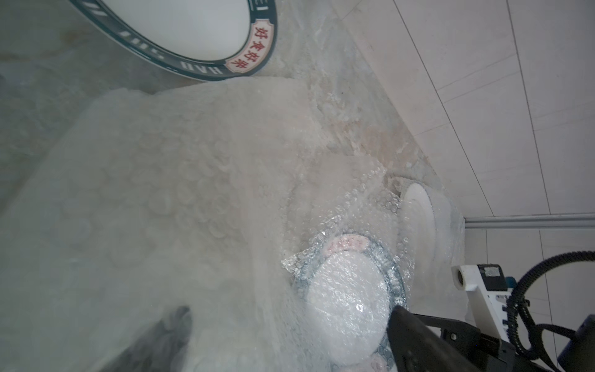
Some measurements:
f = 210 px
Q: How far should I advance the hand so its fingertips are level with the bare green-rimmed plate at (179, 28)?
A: 163 mm
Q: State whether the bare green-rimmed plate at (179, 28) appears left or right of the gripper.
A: Left
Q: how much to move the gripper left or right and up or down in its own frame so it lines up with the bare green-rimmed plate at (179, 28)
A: 100 mm left, 124 mm up
